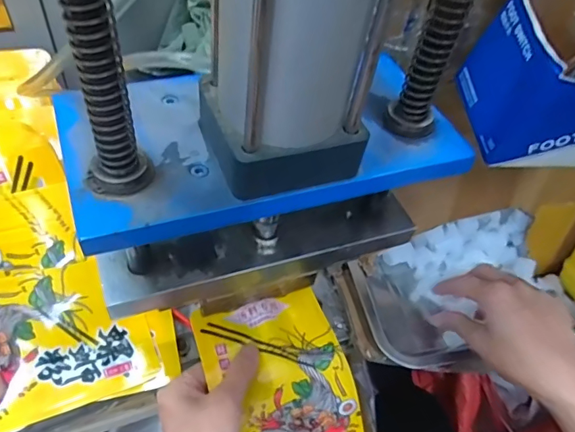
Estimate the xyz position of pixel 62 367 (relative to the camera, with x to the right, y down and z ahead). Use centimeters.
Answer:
(-18.6, 12.5, 36.4)

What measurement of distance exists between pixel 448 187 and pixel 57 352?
372mm

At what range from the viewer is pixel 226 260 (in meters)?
0.32

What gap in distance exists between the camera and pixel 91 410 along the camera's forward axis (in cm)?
35.7

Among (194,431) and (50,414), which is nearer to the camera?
(194,431)

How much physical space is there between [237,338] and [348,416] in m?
0.11

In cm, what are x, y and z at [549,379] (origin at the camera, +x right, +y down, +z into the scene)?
(19.2, 12.1, 34.3)

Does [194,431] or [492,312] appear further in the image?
[492,312]

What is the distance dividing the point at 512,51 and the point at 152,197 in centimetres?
22.7

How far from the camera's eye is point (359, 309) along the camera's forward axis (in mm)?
464

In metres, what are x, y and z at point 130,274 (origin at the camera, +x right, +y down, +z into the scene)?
(-0.106, 0.040, 0.304)

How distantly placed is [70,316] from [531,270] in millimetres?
448

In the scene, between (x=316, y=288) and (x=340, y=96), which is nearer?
(x=340, y=96)

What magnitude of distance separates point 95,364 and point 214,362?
0.10 meters

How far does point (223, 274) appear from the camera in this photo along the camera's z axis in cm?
31.5

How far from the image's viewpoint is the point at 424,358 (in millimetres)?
444

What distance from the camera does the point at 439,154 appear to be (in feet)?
0.94

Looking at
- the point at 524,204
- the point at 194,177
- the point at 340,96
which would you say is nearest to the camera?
the point at 340,96

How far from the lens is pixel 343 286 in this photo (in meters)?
0.49

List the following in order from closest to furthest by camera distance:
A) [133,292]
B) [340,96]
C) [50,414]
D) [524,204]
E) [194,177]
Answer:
1. [340,96]
2. [194,177]
3. [133,292]
4. [50,414]
5. [524,204]

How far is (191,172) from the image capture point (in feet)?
0.84

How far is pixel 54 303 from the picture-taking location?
0.38 metres

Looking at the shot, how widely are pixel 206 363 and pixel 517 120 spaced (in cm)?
27.4
